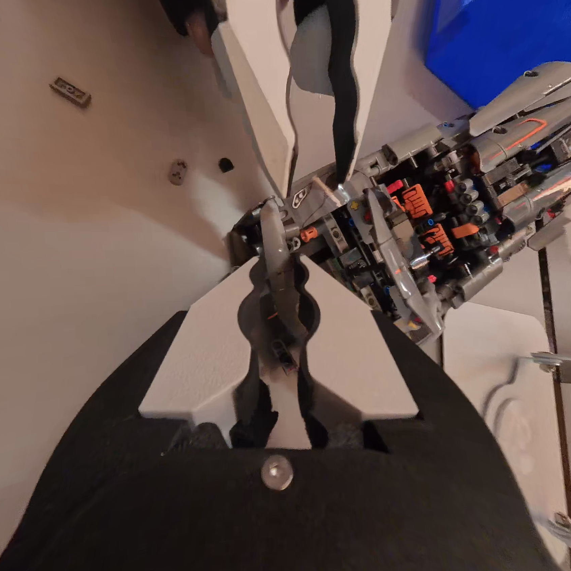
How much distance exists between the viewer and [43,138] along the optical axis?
13.4 centimetres

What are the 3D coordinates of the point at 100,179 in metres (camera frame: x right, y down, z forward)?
(-0.100, -0.057, 0.143)

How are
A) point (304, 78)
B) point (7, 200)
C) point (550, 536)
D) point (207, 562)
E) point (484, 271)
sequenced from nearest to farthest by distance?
point (207, 562)
point (7, 200)
point (304, 78)
point (484, 271)
point (550, 536)

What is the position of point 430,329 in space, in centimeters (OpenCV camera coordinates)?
(8.2, 2.5, 15.8)

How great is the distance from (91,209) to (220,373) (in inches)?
4.93

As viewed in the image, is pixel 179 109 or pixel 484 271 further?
pixel 484 271

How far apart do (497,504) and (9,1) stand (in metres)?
0.272

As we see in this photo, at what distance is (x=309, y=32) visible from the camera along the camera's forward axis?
0.133m

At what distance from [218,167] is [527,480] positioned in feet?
1.199

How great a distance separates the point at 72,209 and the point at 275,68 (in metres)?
0.118

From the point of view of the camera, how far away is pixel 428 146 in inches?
7.49

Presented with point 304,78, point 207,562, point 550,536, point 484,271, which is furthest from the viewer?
point 550,536

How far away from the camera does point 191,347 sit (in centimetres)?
7.9

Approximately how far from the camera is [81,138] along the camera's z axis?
0.142 meters

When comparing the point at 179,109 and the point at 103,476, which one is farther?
the point at 179,109

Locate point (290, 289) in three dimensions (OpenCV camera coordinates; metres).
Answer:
(0.002, 0.002, 0.144)

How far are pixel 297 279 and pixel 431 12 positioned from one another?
38.8cm

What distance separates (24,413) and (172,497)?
0.121m

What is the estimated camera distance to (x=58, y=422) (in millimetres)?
122

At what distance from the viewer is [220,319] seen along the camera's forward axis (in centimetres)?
8.9

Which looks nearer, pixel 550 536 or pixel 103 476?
pixel 103 476

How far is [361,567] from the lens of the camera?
4.0cm

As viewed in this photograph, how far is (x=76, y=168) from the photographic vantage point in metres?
0.139
